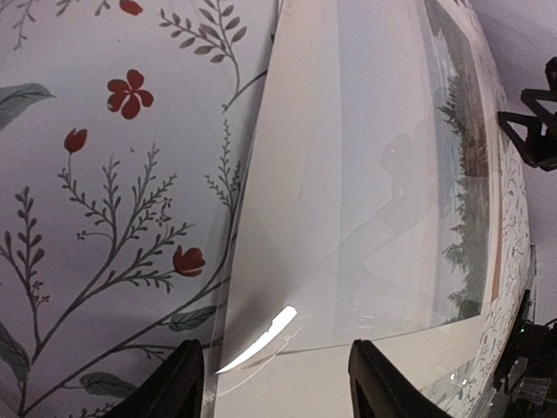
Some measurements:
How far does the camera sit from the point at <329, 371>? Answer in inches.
5.1
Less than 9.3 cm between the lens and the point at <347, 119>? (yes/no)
no
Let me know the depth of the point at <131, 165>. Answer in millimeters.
87
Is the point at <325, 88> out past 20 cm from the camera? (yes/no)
no
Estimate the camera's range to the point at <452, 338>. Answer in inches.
8.2
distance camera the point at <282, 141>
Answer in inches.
4.6
